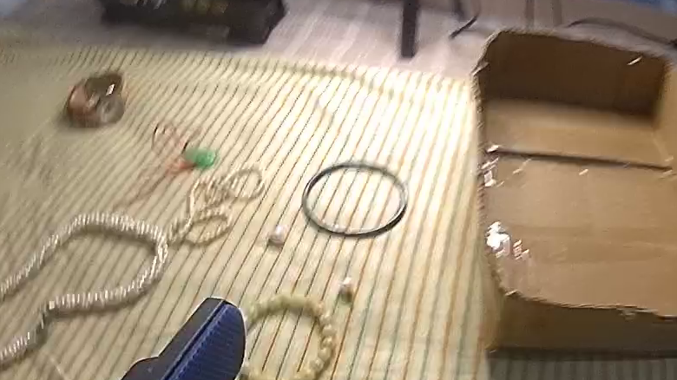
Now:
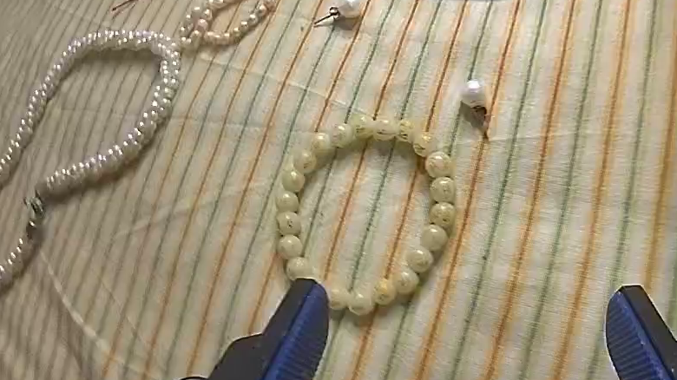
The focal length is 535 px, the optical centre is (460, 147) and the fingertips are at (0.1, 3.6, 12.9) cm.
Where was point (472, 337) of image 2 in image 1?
out of view
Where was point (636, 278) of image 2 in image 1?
[434, 376]
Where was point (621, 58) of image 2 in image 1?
[427, 271]
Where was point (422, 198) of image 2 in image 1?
[317, 336]
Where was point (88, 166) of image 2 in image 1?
[95, 298]
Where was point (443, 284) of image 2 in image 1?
[329, 379]
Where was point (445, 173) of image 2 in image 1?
[331, 323]
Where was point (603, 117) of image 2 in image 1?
[416, 300]
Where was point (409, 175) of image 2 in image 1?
[310, 325]
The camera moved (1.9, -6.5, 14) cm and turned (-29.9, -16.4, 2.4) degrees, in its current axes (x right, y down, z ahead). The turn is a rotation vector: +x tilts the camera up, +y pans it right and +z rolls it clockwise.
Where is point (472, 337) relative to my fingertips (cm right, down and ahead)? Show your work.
Same point in image 1: out of view, so can't triangulate
Estimated depth ≈ 14.7 cm
Right of the camera ≈ 0.3 cm
Down from the camera ≈ 5.5 cm
From the fingertips = (right, down, depth) - fingertips = (0.3, 5.5, 14.7) - (0.1, 3.6, 12.9) = (0.2, 1.9, 1.8) cm
Is that point where the fingertips would close? no
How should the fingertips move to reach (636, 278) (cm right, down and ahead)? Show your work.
Same point in image 1: (434, 376)
Lens distortion: too large to triangulate
Estimated depth ≈ 14.5 cm
Right of the camera ≈ 5.1 cm
Down from the camera ≈ 3.8 cm
From the fingertips = (right, down, depth) - fingertips = (5.1, 3.8, 14.5) - (0.1, 3.6, 12.9) = (5.0, 0.2, 1.6) cm
Is that point where the fingertips would close? maybe
